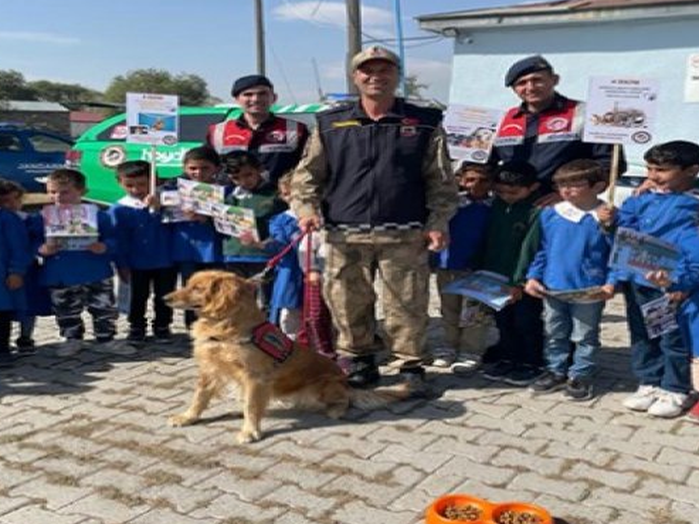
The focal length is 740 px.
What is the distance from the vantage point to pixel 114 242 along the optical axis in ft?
19.0

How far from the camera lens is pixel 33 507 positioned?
337cm

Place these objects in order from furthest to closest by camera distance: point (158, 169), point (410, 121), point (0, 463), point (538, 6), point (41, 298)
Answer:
point (538, 6) → point (158, 169) → point (41, 298) → point (410, 121) → point (0, 463)

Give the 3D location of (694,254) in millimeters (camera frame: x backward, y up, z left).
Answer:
(-4382, 47, -2009)

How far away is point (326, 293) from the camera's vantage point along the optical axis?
4954 millimetres

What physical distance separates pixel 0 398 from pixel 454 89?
11.7 metres

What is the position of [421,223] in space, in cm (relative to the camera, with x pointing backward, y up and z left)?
(-474, 25, -46)

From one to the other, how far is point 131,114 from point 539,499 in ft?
14.4

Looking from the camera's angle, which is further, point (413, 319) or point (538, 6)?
point (538, 6)

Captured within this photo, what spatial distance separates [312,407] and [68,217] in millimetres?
2446

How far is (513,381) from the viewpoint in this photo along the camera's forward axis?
5234 mm

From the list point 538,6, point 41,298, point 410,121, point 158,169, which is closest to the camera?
point 410,121

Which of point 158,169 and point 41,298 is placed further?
point 158,169

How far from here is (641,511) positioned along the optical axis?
3461 mm

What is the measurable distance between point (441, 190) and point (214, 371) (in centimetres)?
179

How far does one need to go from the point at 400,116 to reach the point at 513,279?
1371 mm

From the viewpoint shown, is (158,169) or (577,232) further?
(158,169)

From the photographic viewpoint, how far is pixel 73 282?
18.6 ft

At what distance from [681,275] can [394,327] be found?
1.76 m

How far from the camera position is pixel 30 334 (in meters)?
5.82

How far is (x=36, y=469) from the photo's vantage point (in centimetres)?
378

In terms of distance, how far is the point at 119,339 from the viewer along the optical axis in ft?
20.6

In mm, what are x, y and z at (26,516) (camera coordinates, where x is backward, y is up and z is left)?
(-3284, -1129, 1436)
